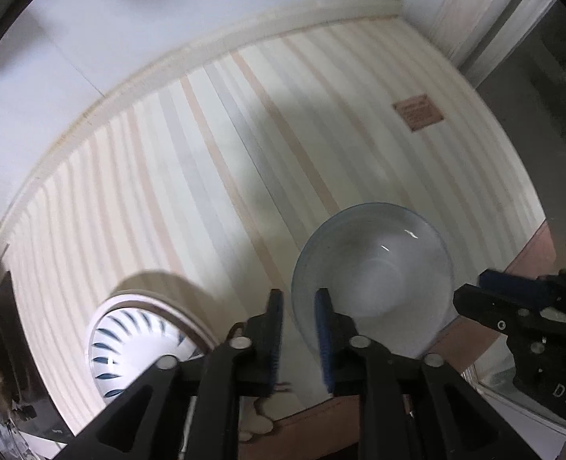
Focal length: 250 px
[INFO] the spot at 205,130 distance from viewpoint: 0.27 m
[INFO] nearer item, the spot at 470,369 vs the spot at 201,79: the spot at 470,369
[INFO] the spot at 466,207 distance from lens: 0.25 m
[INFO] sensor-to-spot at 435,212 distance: 0.25 m
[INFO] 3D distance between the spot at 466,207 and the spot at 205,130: 0.34 m
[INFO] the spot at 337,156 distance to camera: 0.26 m
